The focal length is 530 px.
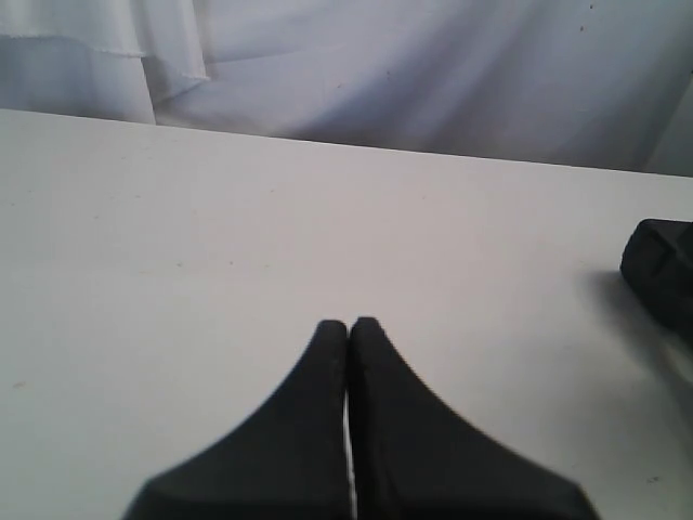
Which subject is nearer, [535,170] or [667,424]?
[667,424]

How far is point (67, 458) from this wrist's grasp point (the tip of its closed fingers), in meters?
0.249

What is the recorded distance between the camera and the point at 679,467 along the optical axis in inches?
12.49

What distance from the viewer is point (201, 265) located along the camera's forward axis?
45.0cm

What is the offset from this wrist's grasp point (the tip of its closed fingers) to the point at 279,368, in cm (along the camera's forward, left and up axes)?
(24.0, 4.5, -5.8)

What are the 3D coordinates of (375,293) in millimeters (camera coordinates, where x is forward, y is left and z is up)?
(435, -25, -47)

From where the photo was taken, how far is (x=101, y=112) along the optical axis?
2.673 ft

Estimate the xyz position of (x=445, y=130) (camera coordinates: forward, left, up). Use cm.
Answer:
(87.7, -16.6, 17.3)

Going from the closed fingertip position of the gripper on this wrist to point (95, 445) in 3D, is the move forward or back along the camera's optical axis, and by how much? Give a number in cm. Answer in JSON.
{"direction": "forward", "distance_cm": 18.3}

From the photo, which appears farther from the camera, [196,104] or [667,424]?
[196,104]

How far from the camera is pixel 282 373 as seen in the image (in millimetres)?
356

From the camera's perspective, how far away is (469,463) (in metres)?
0.062

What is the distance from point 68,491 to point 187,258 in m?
0.211

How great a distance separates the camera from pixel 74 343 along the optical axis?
367 millimetres

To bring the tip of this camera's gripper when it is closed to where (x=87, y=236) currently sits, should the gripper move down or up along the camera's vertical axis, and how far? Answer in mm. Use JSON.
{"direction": "up", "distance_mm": 31}

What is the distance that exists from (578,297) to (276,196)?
1.001ft

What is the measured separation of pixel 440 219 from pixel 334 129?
14.49 inches

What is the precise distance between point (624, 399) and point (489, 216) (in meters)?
0.241

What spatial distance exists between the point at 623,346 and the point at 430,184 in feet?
0.897

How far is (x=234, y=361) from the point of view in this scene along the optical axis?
362 millimetres

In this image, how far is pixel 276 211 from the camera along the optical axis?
1.752 feet

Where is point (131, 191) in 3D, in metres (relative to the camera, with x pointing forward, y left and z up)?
(0.550, 0.218, 0.046)

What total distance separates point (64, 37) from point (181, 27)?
164 millimetres

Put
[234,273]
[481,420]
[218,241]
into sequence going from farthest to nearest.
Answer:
[218,241] > [234,273] > [481,420]

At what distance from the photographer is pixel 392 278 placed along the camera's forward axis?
0.452 metres

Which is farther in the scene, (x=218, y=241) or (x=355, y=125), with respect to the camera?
(x=355, y=125)

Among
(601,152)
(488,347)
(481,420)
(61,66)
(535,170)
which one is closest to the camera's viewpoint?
(481,420)
